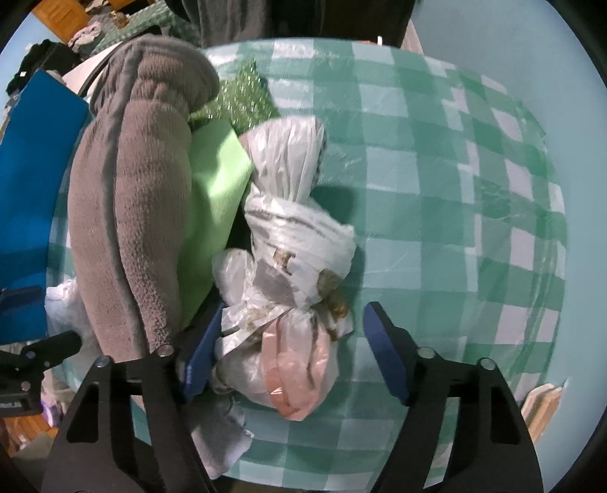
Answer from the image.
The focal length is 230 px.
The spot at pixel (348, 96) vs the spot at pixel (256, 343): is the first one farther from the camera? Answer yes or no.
yes
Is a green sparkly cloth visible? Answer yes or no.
yes
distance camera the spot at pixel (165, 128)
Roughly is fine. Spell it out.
eight centimetres
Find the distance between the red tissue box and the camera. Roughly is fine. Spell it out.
not in this picture
